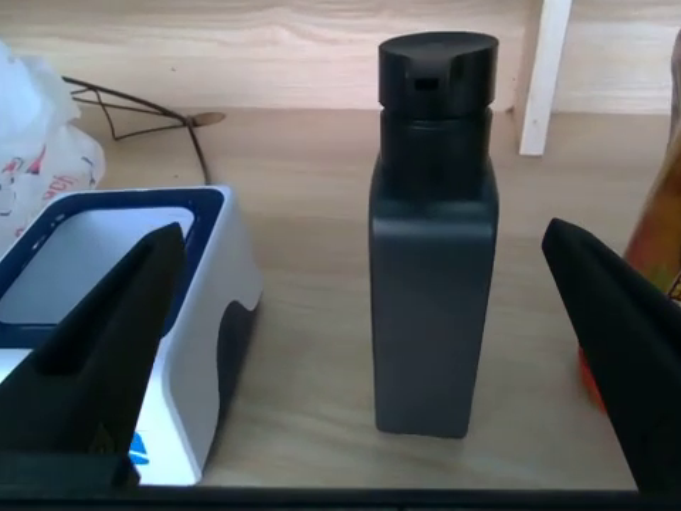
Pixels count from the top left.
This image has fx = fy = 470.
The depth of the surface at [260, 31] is 0.47 m.
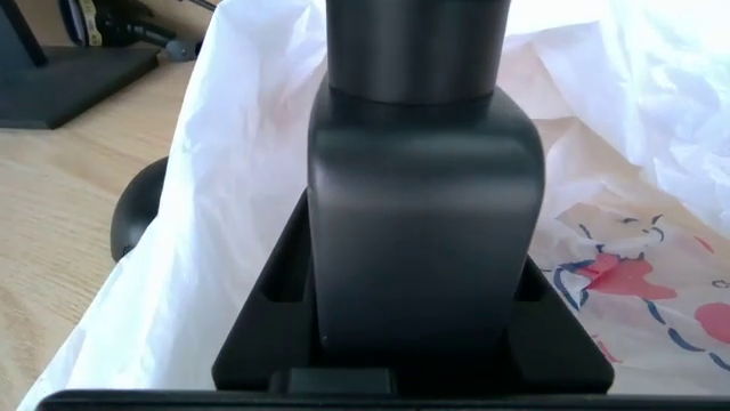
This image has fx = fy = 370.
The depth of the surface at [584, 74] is 0.16 m.
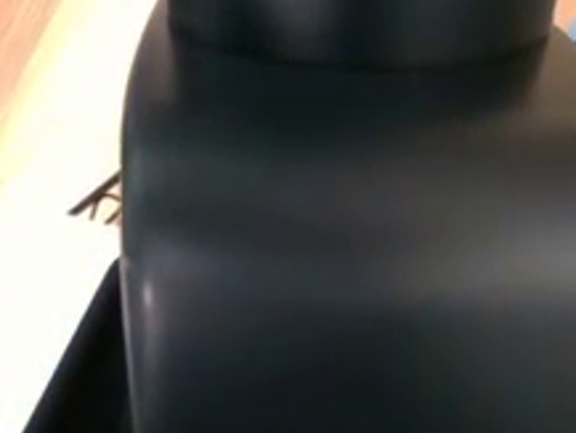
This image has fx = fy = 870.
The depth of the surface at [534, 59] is 0.06 m.
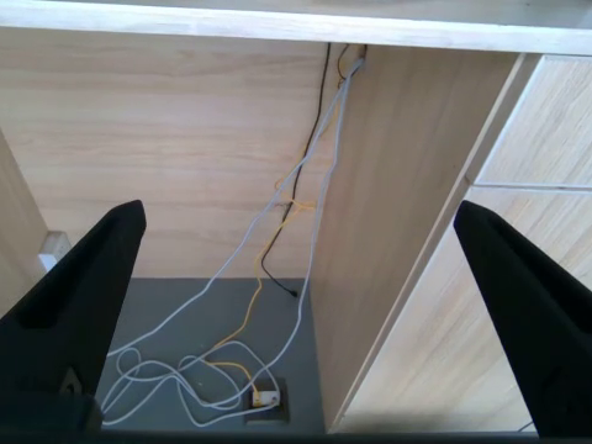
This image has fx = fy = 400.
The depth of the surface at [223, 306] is 1.20 m.
